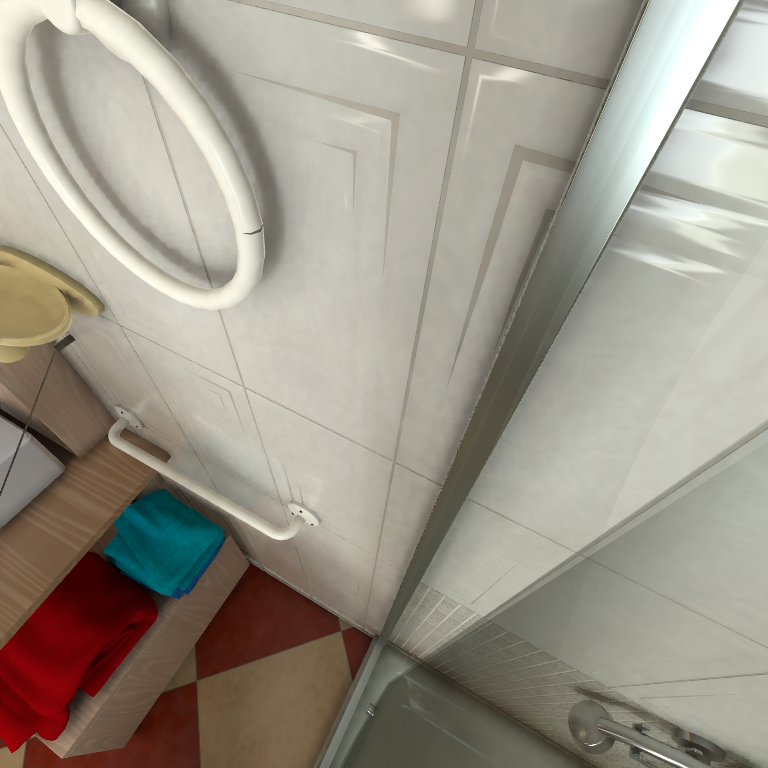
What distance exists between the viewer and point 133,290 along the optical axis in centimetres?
46.2

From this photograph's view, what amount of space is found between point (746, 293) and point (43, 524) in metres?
1.07

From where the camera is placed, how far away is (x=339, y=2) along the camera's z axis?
0.595ft

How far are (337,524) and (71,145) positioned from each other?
593mm

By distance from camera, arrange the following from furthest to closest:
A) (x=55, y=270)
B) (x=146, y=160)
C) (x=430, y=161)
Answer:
(x=55, y=270) → (x=146, y=160) → (x=430, y=161)

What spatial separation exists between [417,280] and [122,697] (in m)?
1.28

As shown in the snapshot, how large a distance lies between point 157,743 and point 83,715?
392 millimetres

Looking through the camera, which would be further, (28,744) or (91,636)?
(28,744)

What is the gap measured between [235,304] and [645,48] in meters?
0.27

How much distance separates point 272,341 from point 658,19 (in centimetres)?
33.9

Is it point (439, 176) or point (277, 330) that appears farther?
point (277, 330)

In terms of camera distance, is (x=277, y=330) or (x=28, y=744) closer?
(x=277, y=330)

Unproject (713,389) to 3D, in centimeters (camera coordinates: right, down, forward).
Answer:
(17.5, 0.3, 22.6)

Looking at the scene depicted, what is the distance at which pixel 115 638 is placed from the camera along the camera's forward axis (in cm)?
96.3

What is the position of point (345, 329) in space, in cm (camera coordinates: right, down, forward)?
(-3.0, -4.3, 33.6)

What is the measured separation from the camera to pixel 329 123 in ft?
0.73

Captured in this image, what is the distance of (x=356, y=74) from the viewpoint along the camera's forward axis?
19.8cm

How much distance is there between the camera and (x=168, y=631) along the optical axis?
1091 millimetres

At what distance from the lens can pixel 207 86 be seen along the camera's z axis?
240mm

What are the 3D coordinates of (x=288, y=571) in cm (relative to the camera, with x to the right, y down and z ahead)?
(-29.0, 56.9, 128.9)

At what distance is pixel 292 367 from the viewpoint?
0.42 meters

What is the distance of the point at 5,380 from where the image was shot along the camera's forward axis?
0.70 m

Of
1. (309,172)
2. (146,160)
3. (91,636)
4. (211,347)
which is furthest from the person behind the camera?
(91,636)
